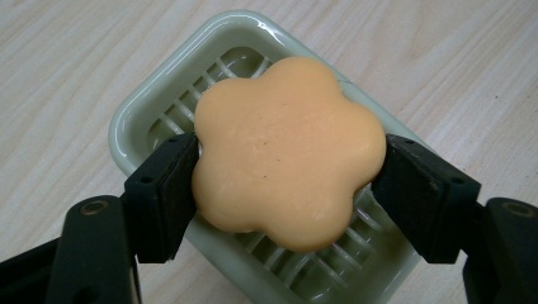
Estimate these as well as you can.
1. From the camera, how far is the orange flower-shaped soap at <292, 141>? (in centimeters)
Roughly 7.7 cm from the viewpoint.
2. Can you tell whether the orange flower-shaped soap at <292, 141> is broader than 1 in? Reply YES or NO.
YES
